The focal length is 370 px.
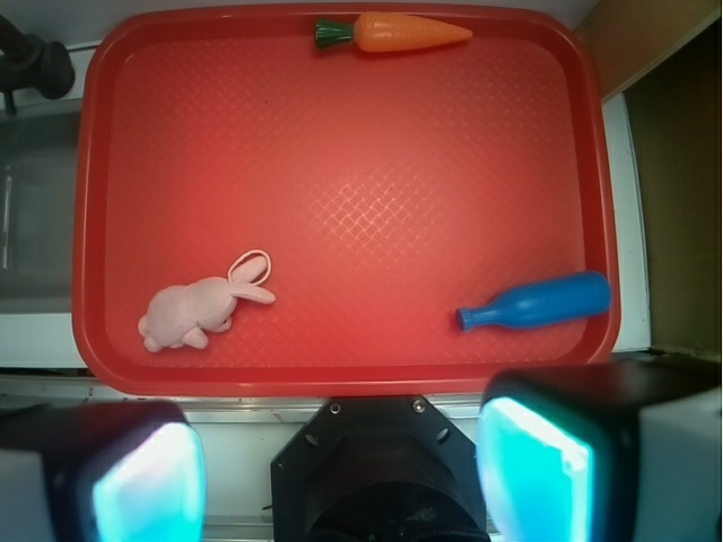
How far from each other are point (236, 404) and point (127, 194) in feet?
0.58

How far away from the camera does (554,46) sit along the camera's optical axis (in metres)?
0.29

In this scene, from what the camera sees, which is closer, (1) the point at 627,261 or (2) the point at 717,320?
(2) the point at 717,320

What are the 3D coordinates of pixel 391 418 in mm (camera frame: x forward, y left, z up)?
(247, -32, -95)

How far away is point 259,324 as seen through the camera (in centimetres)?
26.9

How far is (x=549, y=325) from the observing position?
278mm

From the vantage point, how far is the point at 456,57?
11.50 inches

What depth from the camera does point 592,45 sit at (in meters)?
0.28

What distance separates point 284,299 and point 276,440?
102mm

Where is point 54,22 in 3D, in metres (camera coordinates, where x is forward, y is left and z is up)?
(0.267, 0.235, 0.207)

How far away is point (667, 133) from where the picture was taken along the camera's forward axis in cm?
26.6

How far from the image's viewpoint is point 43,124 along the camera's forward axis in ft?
0.91

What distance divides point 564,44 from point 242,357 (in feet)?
1.16

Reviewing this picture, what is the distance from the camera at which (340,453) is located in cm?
22.8

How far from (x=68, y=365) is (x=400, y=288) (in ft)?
0.83

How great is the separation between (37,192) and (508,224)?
36.8 centimetres

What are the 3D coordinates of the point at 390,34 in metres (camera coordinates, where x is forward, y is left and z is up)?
(0.274, -0.036, 0.184)

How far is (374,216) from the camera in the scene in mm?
279

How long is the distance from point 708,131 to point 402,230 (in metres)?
0.23
